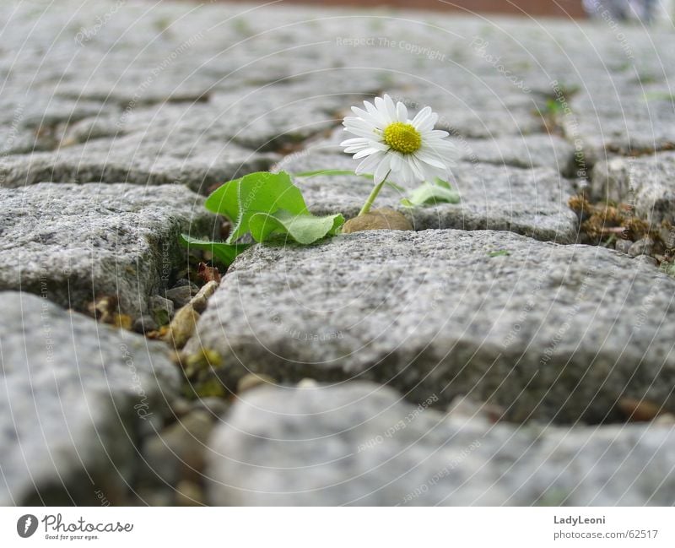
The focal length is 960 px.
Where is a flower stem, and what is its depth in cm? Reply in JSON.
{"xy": [373, 196], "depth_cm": 19.8}
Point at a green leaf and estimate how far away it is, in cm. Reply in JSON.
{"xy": [255, 199], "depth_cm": 19.1}
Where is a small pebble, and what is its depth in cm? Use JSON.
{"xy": [378, 221], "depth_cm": 20.2}
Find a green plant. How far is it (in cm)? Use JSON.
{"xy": [263, 214], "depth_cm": 18.9}
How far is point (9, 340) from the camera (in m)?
0.155
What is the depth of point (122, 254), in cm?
18.4
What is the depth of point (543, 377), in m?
0.157
